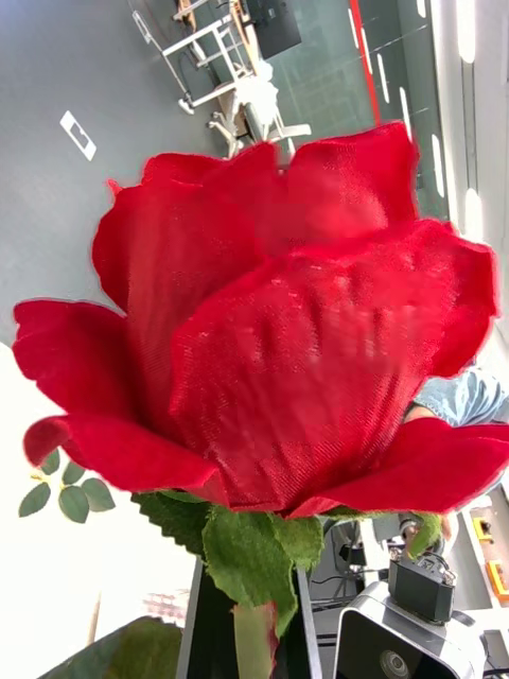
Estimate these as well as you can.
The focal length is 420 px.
### Give the 3D distance separating pixel x=222, y=148 and pixel x=55, y=243. Roughly is fine.
3.4 meters

### So how far away from us is pixel x=92, y=40 in this picture? Roughly is fine.
2.5 meters

### Need depth of pixel x=65, y=84 from the camera. Roughly is fine.
2.1 meters

